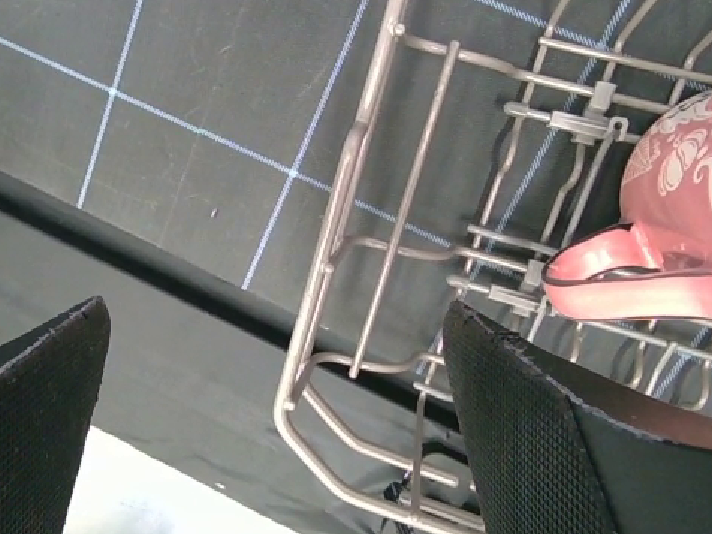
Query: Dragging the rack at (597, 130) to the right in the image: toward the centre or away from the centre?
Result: away from the centre
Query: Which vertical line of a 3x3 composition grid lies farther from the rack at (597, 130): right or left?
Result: left
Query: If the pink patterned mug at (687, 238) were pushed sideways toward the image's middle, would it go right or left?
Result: left
